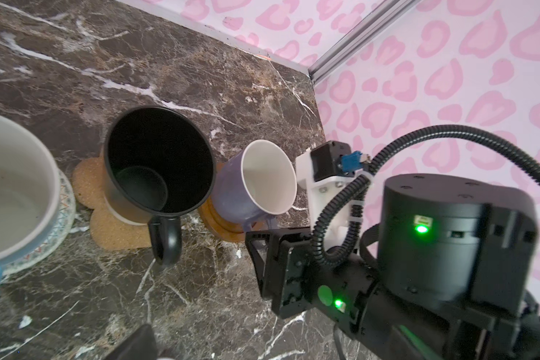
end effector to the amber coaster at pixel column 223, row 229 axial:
21.6cm.
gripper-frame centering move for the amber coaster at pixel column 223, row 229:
Left 5.9cm / down 9.3cm.
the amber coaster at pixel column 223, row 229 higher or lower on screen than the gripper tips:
Higher.
